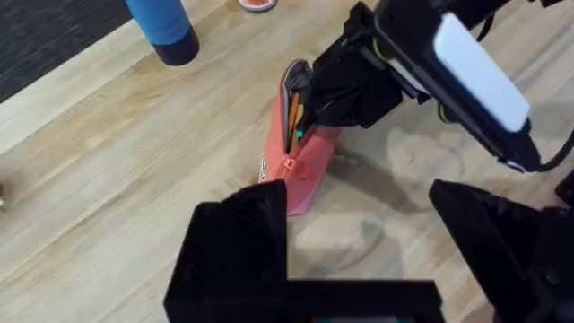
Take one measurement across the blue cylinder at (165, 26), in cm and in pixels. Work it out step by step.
True size: about 7.0 cm
Edge pixels: (146, 36), (187, 16)
Size in the image = sqrt((187 - 146)^2 + (36 - 16)^2) = 46 px
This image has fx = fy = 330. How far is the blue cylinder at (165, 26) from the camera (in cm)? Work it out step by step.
Depth = focal length * true size / size in the image = 330 * 7.0 / 46 = 50.2 cm
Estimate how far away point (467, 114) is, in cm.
18.8
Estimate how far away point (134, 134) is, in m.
0.53
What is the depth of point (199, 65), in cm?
57.0
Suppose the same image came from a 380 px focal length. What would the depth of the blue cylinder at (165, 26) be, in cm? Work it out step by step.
Depth = focal length * true size / size in the image = 380 * 7.0 / 46 = 57.8 cm
